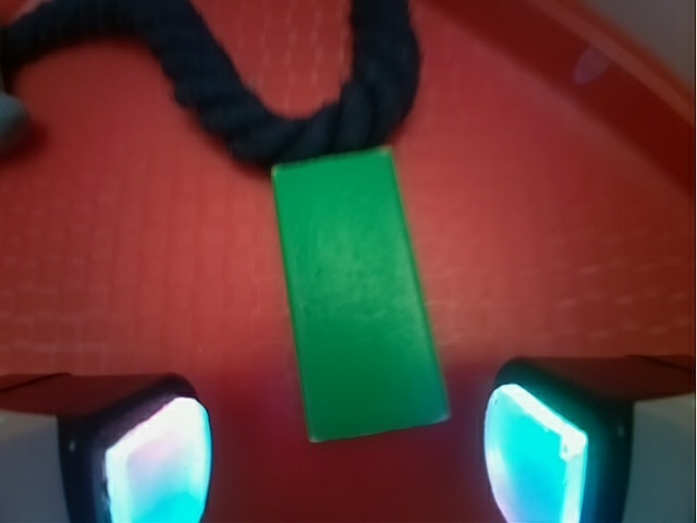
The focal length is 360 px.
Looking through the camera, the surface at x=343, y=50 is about 11.3cm away.
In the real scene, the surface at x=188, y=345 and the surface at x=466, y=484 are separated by 8.2cm, point to point.
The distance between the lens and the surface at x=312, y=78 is 11.2cm.
